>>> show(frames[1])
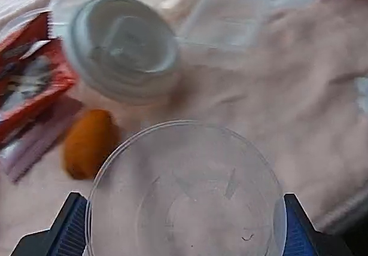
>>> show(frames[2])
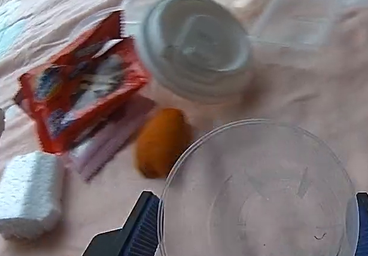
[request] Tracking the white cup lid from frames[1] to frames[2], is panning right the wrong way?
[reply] no
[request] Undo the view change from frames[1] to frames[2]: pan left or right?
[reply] right
